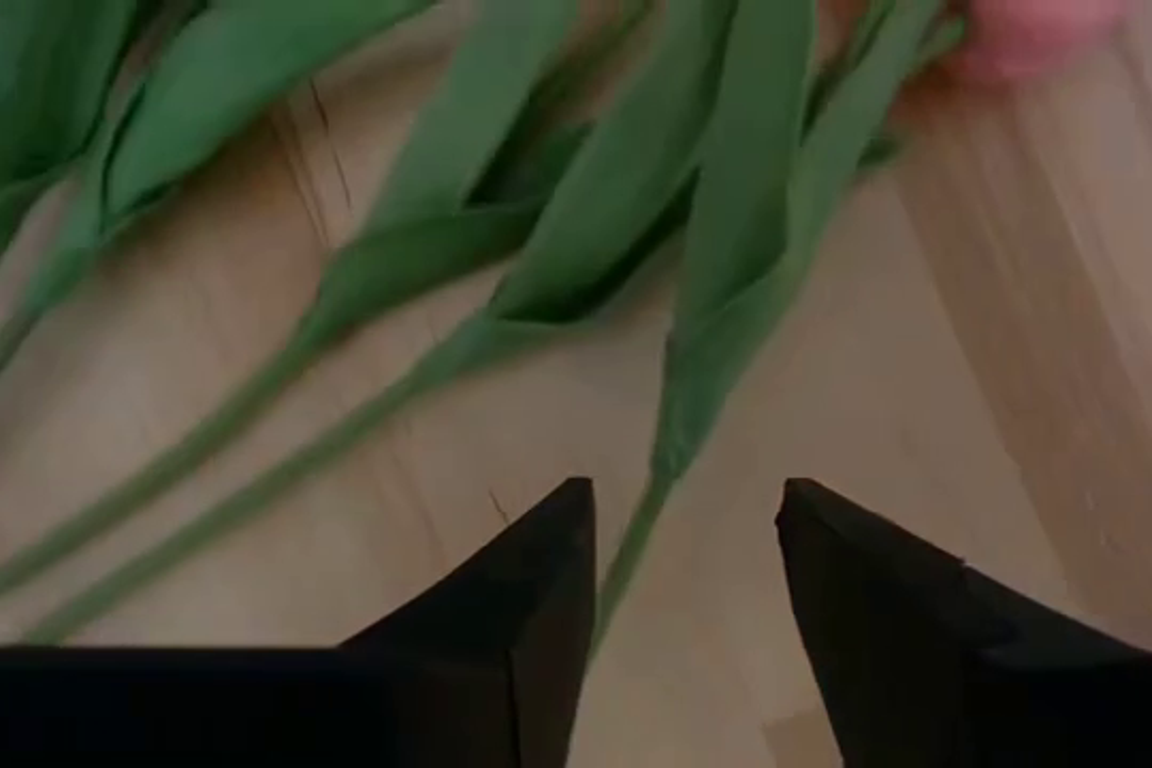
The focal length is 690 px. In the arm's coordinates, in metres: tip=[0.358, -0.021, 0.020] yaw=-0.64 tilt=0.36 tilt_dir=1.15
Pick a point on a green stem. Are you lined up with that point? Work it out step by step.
Green stem: pixel (199, 446)
Spot straight below the gripper: (695, 483)
Gap right in the image ~ -0.098 m
Gap up in the image ~ 0.007 m
Image right, in the arm's axes = (cos(yaw), sin(yaw)) = (cos(-0.64), sin(-0.64)) = (0.802, -0.597)
Image up, in the arm's axes = (-sin(yaw), cos(yaw)) = (0.597, 0.802)
Move = gap right * image right + gap up * image up = -0.098 * (0.802, -0.597) + 0.007 * (0.597, 0.802) = (-0.074, 0.064) m
Target = tip + move = (0.358, -0.021) + (-0.074, 0.064) = (0.284, 0.043) m
Distance to move = sqrt((-0.074)**2 + 0.064**2) = 0.098 m
Lined up (within 0.02 m)? 0.098 >= 0.02, so no
